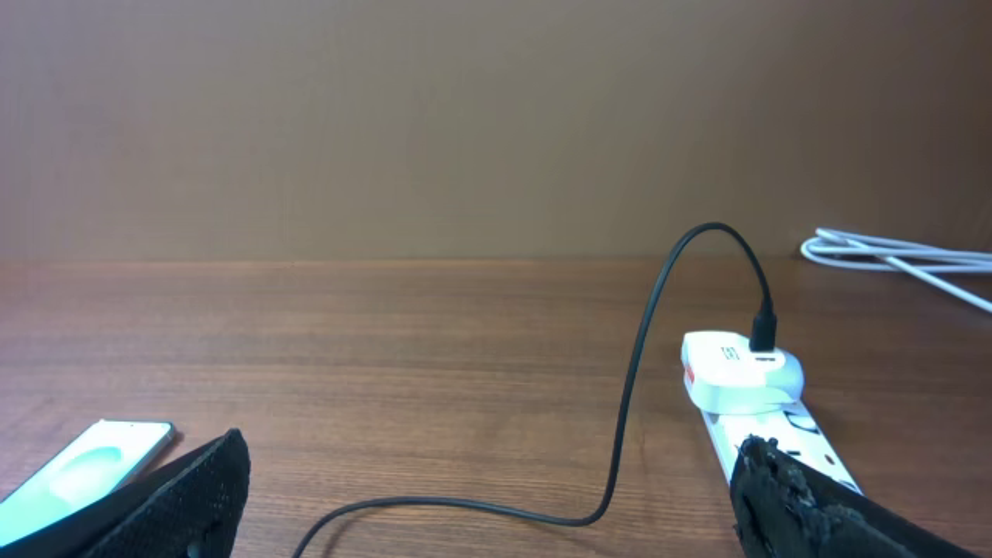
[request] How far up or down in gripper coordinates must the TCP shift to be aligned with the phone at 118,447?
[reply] Down: 7.3 in.
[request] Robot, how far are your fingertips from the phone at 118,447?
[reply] ~15.0 in.
